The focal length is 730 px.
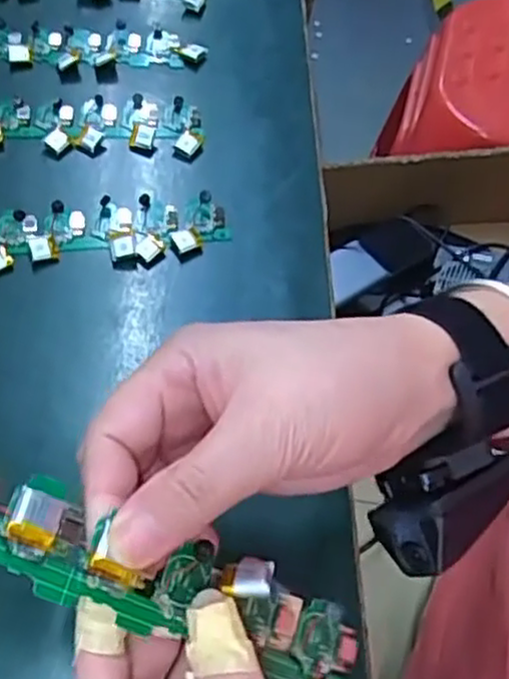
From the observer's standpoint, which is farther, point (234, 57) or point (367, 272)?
point (367, 272)

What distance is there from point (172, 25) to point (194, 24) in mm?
16

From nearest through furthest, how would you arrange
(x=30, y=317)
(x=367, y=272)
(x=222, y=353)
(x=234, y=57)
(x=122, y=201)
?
(x=222, y=353) < (x=30, y=317) < (x=122, y=201) < (x=234, y=57) < (x=367, y=272)

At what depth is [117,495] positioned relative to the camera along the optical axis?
236 mm

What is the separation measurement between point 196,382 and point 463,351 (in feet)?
0.314

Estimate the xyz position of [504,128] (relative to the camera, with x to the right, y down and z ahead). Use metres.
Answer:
(0.286, -0.244, 0.890)

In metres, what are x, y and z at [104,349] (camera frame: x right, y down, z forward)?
(-0.082, 0.005, 0.389)

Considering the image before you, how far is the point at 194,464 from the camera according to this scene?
22.3 cm

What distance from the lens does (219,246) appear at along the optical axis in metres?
0.432

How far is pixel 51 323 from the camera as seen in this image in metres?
0.393

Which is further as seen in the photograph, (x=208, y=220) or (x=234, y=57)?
(x=234, y=57)

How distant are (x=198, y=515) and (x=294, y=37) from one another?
16.64 inches

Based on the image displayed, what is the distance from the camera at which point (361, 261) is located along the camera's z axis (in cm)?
67.5

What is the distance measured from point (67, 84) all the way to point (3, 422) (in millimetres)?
255

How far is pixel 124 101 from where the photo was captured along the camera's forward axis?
478mm

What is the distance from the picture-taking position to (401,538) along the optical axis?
283 mm

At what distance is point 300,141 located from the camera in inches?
18.90

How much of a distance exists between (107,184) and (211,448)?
26.5cm

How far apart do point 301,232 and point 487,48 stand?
0.628 meters

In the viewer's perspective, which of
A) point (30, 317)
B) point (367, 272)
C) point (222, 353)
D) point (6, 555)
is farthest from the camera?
point (367, 272)

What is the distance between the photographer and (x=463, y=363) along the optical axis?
0.870 ft

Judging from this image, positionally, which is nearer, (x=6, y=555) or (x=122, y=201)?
(x=6, y=555)

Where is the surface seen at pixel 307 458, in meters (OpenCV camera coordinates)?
(0.016, 0.038, 0.232)
